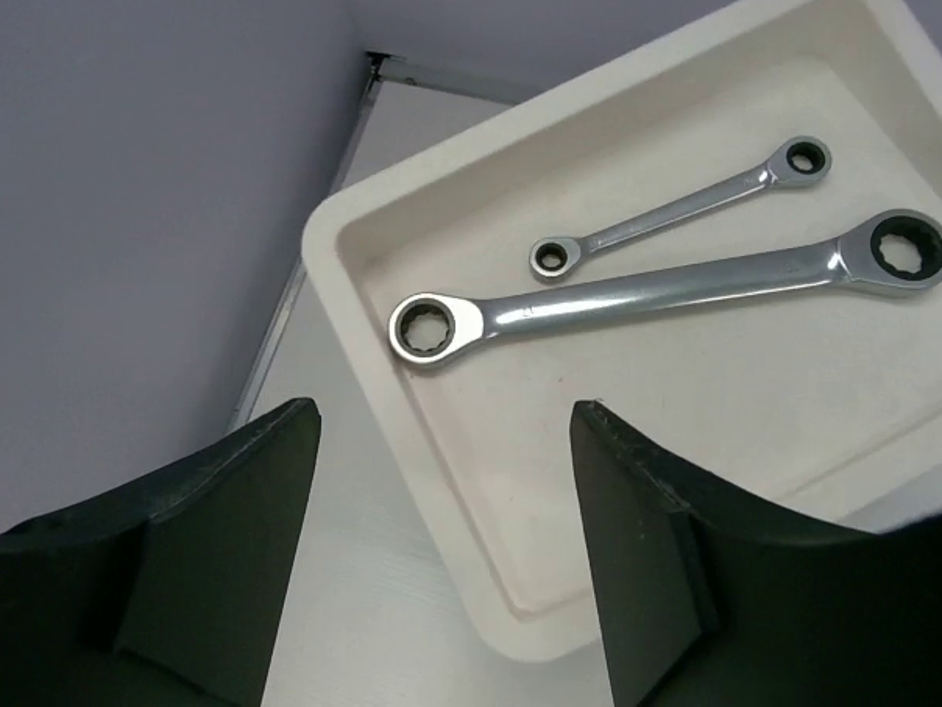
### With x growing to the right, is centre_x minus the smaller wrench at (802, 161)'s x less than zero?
yes

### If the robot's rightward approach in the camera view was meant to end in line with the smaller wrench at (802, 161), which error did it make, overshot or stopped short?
stopped short

